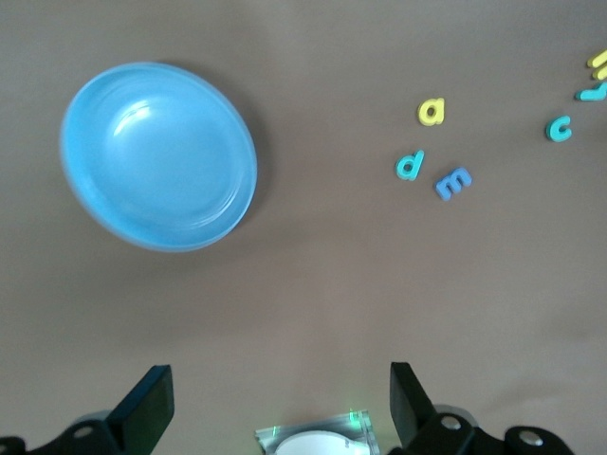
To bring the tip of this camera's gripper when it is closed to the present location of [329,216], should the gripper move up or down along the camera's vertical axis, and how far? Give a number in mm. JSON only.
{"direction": "up", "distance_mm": 80}

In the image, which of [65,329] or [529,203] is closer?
[529,203]

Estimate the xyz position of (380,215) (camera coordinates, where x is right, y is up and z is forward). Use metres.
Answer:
(0.088, 0.019, 0.437)

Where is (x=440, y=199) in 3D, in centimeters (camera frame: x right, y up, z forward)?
(15.7, 3.8, 42.9)

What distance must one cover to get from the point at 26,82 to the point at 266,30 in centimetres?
24.9

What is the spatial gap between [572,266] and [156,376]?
0.522 meters

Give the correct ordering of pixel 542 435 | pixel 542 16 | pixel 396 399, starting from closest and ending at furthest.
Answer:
pixel 542 435 → pixel 396 399 → pixel 542 16

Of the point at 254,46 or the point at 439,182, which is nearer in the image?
the point at 254,46

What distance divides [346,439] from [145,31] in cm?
63.9

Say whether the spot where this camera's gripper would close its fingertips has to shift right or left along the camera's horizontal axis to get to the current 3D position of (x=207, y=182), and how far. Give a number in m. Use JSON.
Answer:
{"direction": "left", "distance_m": 0.101}

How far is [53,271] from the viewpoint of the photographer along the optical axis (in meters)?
0.468

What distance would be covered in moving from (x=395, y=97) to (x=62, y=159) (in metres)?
0.368

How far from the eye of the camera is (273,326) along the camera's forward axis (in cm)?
51.1

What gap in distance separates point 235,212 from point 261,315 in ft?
0.530

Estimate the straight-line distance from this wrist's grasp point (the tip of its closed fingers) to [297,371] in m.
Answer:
0.413

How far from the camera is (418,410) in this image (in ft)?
0.374

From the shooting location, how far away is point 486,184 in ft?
1.381

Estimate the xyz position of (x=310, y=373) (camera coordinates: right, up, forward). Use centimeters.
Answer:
(0.6, -21.3, 55.2)

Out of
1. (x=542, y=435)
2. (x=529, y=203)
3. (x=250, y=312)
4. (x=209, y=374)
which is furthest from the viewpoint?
(x=209, y=374)

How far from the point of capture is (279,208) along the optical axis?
0.432 metres

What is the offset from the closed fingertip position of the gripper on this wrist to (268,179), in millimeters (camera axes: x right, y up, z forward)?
(-32, 121, 252)

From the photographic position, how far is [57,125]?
38.7cm

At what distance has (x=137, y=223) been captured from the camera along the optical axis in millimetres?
426

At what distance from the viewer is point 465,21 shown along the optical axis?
348 millimetres

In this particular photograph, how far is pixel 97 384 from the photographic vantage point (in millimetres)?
559

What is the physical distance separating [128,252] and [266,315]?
0.640 ft

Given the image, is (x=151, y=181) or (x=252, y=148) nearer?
(x=252, y=148)
